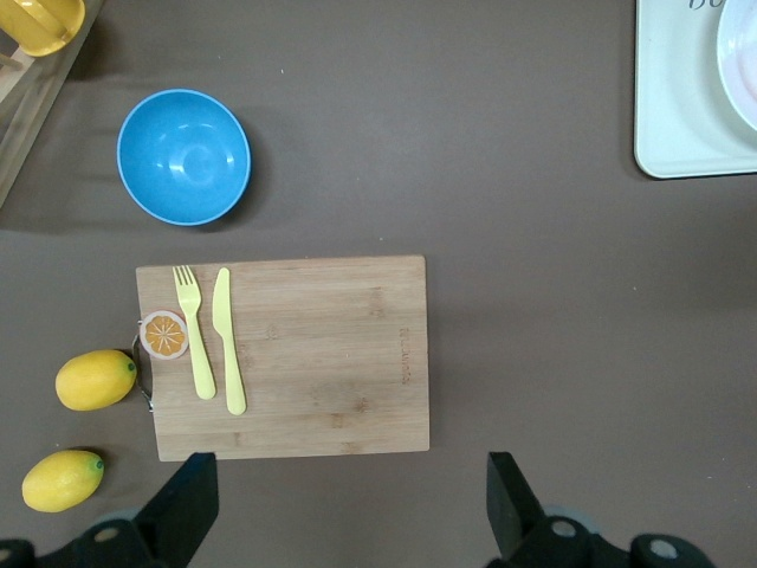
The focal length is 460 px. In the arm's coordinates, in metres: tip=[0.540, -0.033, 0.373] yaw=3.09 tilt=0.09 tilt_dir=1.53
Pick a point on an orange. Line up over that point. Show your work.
Orange: at (163, 336)
Going straight down, the gripper lands at: (372, 286)
Error right in the image ≈ -0.243 m
Error up in the image ≈ -0.052 m
Image right, in the arm's axes = (cos(yaw), sin(yaw)) = (cos(3.09), sin(3.09)) = (-0.999, 0.052)
Image up, in the arm's axes = (-sin(yaw), cos(yaw)) = (-0.052, -0.999)
Move = error right × image right + error up × image up = -0.243 × (-0.999, 0.052) + (-0.052) × (-0.052, -0.999) = (0.245, 0.039) m
Target = tip + move = (0.540, -0.033) + (0.245, 0.039) = (0.785, 0.006) m
Length of the move = √(0.245² + 0.039²) = 0.248 m
Already lined up (within 0.02 m)? 0.248 ≥ 0.02, so no
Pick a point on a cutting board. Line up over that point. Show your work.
Cutting board: at (329, 330)
Going straight down, the gripper lands at: (372, 286)
Error right in the image ≈ -0.051 m
Error up in the image ≈ -0.051 m
Image right, in the arm's axes = (cos(yaw), sin(yaw)) = (cos(3.09), sin(3.09)) = (-0.999, 0.052)
Image up, in the arm's axes = (-sin(yaw), cos(yaw)) = (-0.052, -0.999)
Move = error right × image right + error up × image up = -0.051 × (-0.999, 0.052) + (-0.051) × (-0.052, -0.999) = (0.054, 0.048) m
Target = tip + move = (0.540, -0.033) + (0.054, 0.048) = (0.594, 0.015) m
Length of the move = √(0.054² + 0.048²) = 0.072 m
Already lined up (within 0.02 m)? 0.072 ≥ 0.02, so no
